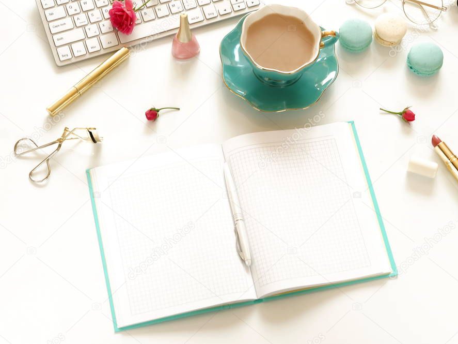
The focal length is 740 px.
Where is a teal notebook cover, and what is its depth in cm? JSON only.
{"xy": [266, 298], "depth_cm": 80.3}
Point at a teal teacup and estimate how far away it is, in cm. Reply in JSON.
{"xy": [300, 63], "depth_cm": 83.1}
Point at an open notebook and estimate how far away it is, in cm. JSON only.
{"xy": [199, 224], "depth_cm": 81.0}
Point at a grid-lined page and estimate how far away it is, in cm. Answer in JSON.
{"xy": [174, 237], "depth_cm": 80.5}
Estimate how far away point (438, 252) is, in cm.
83.0
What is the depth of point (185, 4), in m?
0.874
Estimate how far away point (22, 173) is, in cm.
82.5
